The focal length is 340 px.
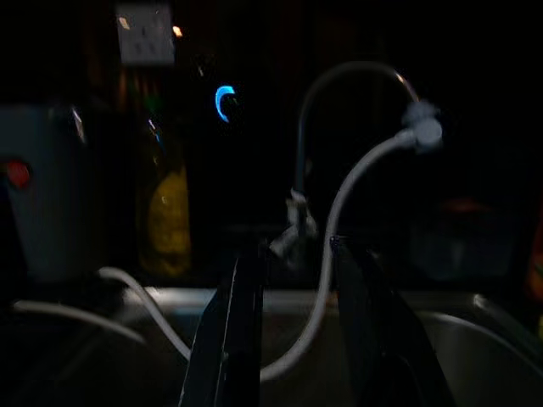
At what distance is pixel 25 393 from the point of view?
29.1cm

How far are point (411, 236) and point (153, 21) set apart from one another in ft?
1.608

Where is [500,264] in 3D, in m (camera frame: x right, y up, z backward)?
(0.319, -0.096, -0.469)

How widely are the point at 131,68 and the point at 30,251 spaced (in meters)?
0.288

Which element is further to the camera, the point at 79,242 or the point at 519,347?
the point at 79,242

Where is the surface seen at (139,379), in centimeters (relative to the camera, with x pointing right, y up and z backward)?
(-16.2, -22.9, -41.9)

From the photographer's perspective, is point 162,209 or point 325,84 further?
point 162,209

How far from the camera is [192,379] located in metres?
0.061

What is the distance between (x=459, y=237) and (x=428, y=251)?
0.045 meters

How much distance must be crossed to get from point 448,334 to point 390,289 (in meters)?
0.416

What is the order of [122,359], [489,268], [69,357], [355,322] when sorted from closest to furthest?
[355,322]
[69,357]
[122,359]
[489,268]

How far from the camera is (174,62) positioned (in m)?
0.502

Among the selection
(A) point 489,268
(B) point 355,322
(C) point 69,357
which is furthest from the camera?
(A) point 489,268

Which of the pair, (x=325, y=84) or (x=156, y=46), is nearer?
(x=325, y=84)

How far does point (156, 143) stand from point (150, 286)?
0.645ft

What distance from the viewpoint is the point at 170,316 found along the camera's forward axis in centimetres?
44.4

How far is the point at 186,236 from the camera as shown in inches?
19.39

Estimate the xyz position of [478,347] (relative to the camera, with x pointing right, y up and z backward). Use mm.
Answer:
(245, -179, -396)

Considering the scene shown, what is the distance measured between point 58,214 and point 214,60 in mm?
300

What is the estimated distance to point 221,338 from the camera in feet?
0.225

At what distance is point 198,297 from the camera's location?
450mm

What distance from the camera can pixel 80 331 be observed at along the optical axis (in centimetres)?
37.6

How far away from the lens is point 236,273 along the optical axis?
85 mm
